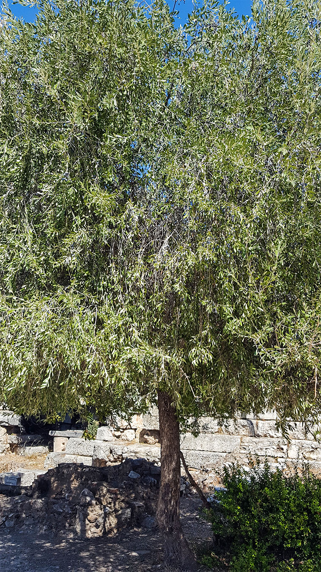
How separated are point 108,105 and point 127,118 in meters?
0.33

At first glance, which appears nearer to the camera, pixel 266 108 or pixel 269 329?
pixel 269 329

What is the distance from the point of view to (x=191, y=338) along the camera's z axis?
15.7 feet

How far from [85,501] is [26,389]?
19.1 feet

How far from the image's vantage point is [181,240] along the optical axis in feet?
15.9

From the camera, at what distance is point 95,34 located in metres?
4.94

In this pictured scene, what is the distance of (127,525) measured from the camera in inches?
387

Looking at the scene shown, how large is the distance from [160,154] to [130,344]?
6.84 feet

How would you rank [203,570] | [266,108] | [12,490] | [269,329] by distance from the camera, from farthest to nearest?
[12,490] > [203,570] > [266,108] > [269,329]

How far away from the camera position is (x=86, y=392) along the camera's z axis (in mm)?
5469

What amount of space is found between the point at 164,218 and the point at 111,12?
2.41 metres

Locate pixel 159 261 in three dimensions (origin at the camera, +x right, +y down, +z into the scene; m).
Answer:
(-0.01, -0.25, 4.68)

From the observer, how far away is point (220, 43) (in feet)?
17.4

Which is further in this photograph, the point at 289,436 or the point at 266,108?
the point at 289,436

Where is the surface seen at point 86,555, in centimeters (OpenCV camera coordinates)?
(-138, 500, 838)

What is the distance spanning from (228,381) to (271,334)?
75 cm

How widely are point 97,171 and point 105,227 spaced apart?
0.77 meters

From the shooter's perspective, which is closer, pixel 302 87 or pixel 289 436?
pixel 302 87

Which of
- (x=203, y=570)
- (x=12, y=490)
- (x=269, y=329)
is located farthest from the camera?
(x=12, y=490)

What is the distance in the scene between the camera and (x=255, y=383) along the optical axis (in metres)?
4.78

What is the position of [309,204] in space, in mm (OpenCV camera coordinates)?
(1503, -824, 4531)

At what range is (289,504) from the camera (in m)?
6.53

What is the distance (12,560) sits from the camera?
323 inches
